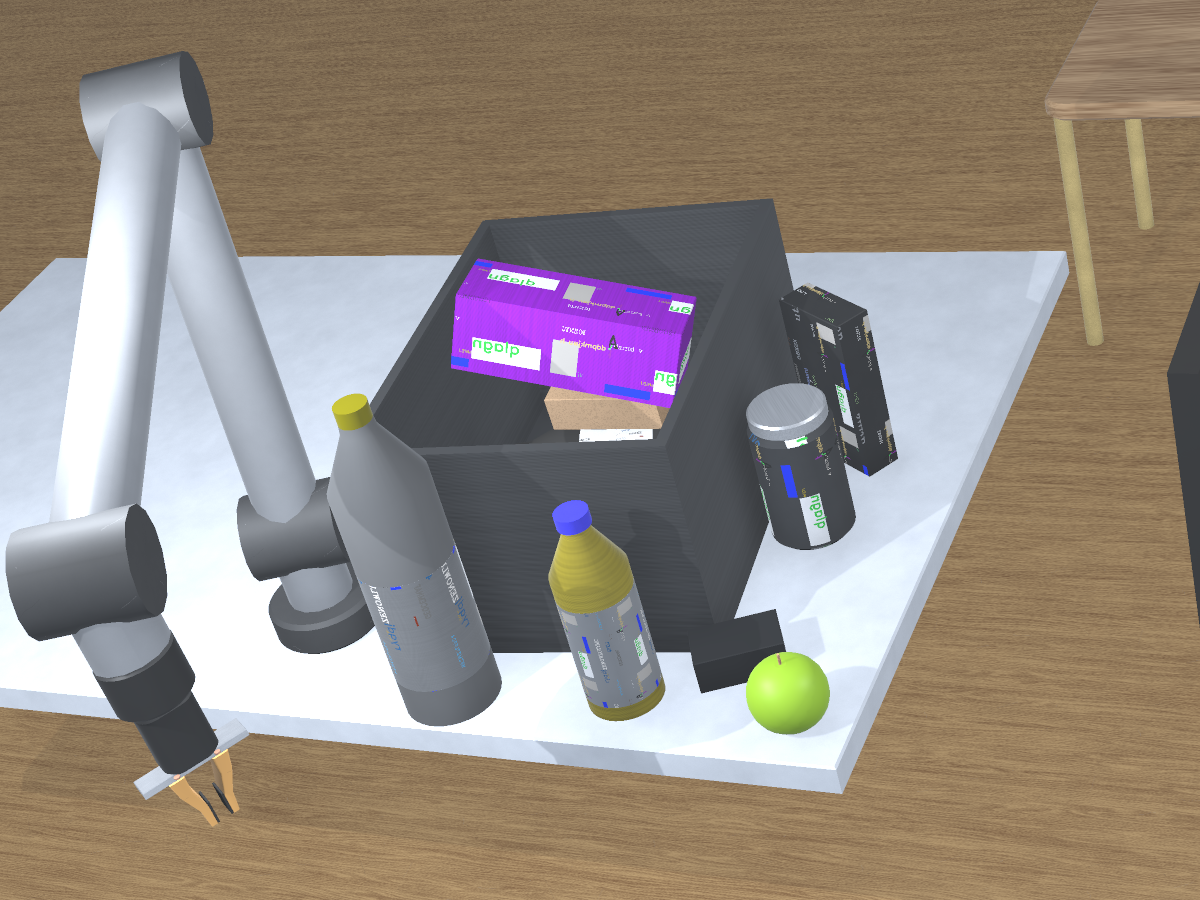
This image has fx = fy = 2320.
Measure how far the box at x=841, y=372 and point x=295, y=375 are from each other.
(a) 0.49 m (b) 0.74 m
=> b
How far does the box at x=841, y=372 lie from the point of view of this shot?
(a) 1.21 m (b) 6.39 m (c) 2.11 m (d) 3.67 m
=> c
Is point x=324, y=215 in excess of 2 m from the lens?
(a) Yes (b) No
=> a
